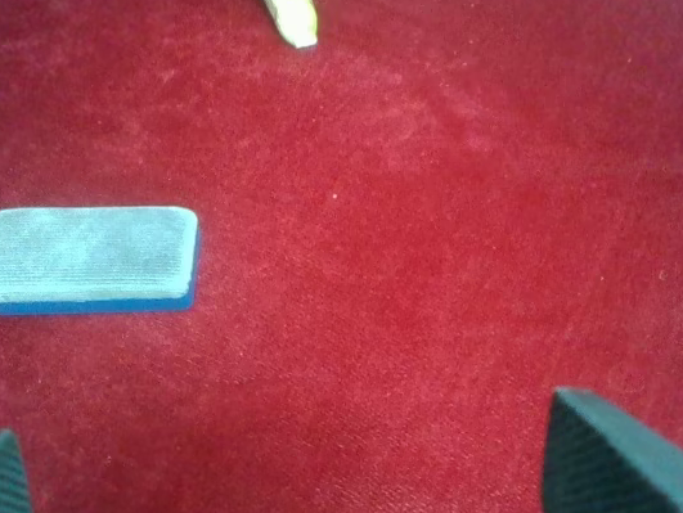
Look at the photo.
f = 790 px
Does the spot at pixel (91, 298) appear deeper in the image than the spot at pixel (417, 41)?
No
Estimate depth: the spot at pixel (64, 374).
38.2 centimetres
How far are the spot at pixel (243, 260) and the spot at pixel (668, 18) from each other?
30.1 centimetres
